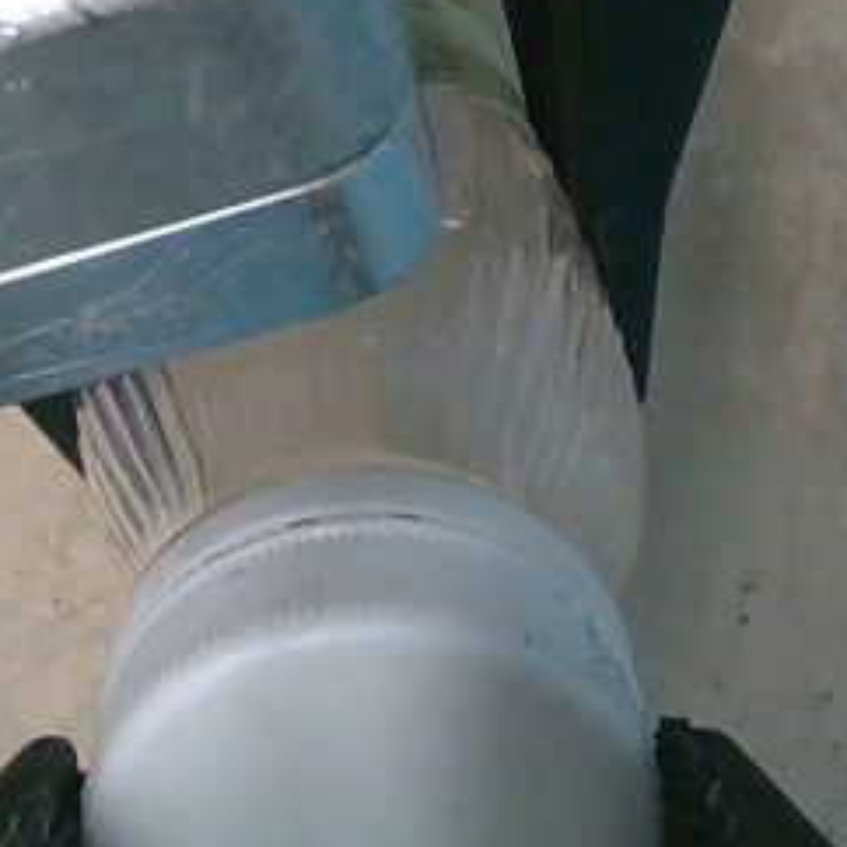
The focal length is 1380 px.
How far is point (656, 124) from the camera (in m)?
0.141
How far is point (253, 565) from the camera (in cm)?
9.1
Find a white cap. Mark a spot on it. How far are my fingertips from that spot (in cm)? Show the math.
Where the fingertips would meet: at (378, 806), depth ~ 9.6 cm
White cap: at (376, 799), depth ~ 8.5 cm
Forward = object depth - fingertip depth = 8.5 - 9.6 = -1.1 cm
Right of the fingertips ~ 0.0 cm
Down from the fingertips ~ -0.4 cm
Straight-line distance = sqrt(forward**2 + right**2 + down**2) = sqrt((-1.1)**2 + 0.0**2 + (-0.4)**2) = 1.2 cm
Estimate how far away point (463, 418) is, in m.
0.118
